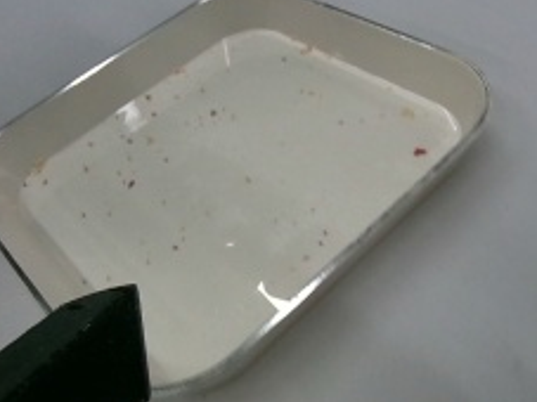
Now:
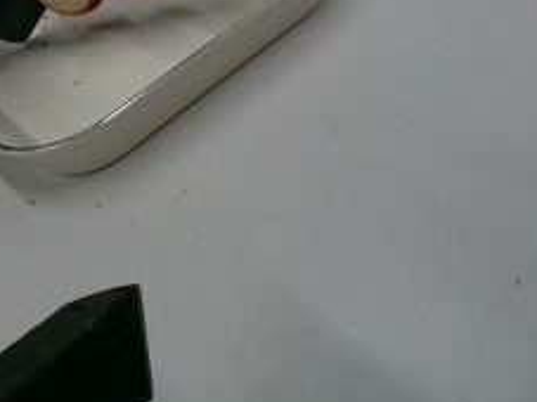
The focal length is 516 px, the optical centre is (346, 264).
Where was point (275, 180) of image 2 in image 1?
out of view
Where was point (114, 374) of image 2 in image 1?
on the gripper
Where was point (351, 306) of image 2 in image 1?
out of view
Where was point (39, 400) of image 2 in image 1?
on the gripper
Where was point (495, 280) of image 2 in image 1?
out of view
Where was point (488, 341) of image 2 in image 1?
out of view
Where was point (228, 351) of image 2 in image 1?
out of view
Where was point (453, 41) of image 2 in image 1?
out of view
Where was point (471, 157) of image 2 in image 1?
out of view
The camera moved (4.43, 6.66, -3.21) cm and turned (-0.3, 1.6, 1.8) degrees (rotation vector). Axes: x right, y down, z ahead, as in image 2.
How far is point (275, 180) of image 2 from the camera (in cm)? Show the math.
Match in image 1: out of view, so can't triangulate
Depth by eye ≈ 15.9 cm
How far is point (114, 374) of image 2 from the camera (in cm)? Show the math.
Match in image 1: it moves with the camera, so can't triangulate
Depth by eye ≈ 7.8 cm
